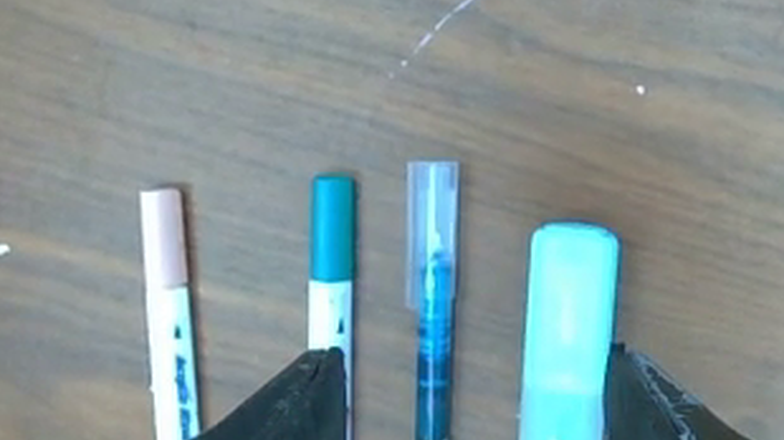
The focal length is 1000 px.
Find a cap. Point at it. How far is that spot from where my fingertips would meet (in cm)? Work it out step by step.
Where the fingertips would meet: pixel (471, 368), depth ≈ 14.9 cm
Cap: pixel (335, 188), depth ≈ 28.6 cm
Ahead = object depth − fingertip depth = 28.6 − 14.9 = 13.7 cm
Right of the fingertips ≈ -4.0 cm
Down from the fingertips ≈ -3.5 cm
Total distance = √(ahead² + right² + down²) = √(13.7² + (-4.0)² + (-3.5)²) = 14.7 cm
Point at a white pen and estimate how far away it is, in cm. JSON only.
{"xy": [170, 340], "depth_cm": 30.1}
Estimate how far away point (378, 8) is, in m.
0.286
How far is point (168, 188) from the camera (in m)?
0.297
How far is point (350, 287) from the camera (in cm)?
29.3
